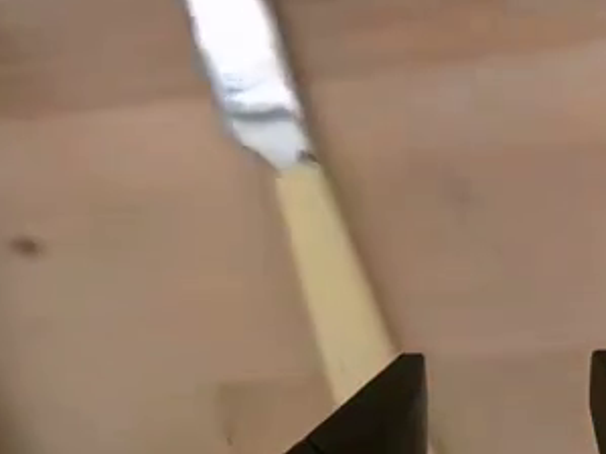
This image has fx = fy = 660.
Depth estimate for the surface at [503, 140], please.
From where the picture was taken, the surface at [503, 140] is about 0.126 m away.
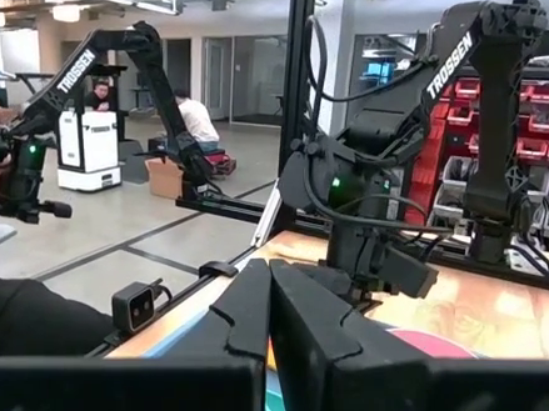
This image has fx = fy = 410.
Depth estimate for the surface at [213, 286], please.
From where the picture was taken, the surface at [213, 286] is about 0.559 m away.
